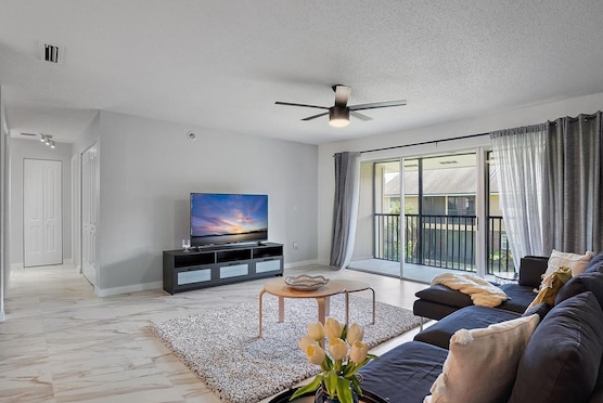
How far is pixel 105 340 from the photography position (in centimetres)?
306

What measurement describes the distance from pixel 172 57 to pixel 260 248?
10.9 ft

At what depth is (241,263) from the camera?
5269 mm

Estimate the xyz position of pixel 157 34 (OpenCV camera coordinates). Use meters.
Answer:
(-1.02, -1.19, 2.49)

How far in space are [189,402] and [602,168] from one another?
4344 millimetres

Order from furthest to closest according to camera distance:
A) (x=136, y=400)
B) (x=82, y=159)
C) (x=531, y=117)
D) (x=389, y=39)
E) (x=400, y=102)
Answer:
(x=82, y=159), (x=531, y=117), (x=400, y=102), (x=389, y=39), (x=136, y=400)

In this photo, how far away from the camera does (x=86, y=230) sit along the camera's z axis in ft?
18.5

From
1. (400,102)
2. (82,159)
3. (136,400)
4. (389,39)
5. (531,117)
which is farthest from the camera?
(82,159)

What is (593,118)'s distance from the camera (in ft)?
12.0

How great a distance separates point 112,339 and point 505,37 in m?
4.00

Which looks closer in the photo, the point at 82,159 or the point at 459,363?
the point at 459,363

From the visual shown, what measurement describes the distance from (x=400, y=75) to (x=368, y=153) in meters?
2.87

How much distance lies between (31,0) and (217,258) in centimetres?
361

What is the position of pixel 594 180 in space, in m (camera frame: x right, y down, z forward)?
(3.04, -0.22, 3.59)

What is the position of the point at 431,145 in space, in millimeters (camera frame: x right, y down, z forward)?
(1933, -832, 5186)

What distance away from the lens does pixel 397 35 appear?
2489 mm

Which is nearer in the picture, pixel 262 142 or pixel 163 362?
pixel 163 362

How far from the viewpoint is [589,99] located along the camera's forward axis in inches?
148

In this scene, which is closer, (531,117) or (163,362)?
(163,362)

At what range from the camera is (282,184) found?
6420mm

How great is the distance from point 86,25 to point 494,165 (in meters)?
4.74

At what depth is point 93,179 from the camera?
499cm

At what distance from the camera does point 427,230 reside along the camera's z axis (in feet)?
21.8
